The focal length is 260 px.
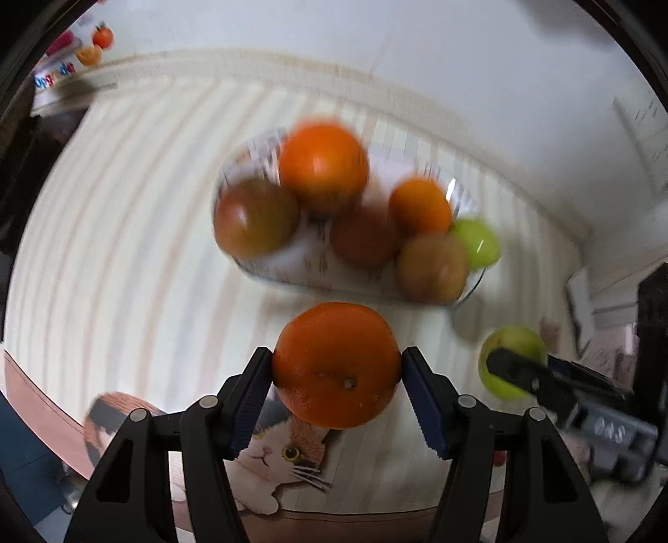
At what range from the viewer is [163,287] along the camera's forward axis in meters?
0.20

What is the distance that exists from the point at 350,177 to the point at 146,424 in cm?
18.6

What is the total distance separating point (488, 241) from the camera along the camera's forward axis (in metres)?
0.21

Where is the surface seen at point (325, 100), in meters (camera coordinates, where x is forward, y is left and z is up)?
(0.277, 0.013, 0.241)

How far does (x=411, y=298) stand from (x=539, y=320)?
27.4cm

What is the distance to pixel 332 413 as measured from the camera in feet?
0.33

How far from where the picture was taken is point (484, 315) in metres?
0.27

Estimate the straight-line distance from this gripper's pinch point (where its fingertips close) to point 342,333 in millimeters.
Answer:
29

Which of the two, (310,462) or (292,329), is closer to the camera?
(292,329)

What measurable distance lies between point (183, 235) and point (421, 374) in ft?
0.74

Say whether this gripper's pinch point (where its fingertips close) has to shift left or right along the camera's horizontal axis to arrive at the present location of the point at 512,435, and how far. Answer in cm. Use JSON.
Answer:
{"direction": "right", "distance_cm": 5.4}

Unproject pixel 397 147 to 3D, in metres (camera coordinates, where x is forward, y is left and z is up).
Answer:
(0.288, -0.079, 0.172)

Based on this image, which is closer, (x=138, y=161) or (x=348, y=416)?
(x=348, y=416)

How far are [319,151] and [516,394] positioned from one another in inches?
8.81

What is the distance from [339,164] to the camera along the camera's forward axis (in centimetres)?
17.0

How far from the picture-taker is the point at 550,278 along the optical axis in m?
0.33

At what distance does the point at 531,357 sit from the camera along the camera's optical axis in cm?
14.0

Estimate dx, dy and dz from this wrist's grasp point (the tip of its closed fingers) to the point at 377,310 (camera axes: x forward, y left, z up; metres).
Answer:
(0.108, -0.040, 0.009)

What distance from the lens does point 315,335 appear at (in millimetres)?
106

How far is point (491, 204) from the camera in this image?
1.024 feet

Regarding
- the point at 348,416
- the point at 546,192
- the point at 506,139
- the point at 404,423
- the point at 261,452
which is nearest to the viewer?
the point at 348,416

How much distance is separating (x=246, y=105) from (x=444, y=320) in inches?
13.65

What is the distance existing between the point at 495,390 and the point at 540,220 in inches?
14.95

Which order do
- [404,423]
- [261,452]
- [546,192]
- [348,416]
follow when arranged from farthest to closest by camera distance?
[546,192] → [404,423] → [261,452] → [348,416]

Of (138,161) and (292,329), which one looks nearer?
(292,329)

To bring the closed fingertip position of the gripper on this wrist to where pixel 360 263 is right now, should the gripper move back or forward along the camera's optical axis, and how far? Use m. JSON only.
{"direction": "forward", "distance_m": 0.065}

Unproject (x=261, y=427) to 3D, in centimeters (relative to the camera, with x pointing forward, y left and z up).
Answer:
(19.3, 6.5, -12.7)
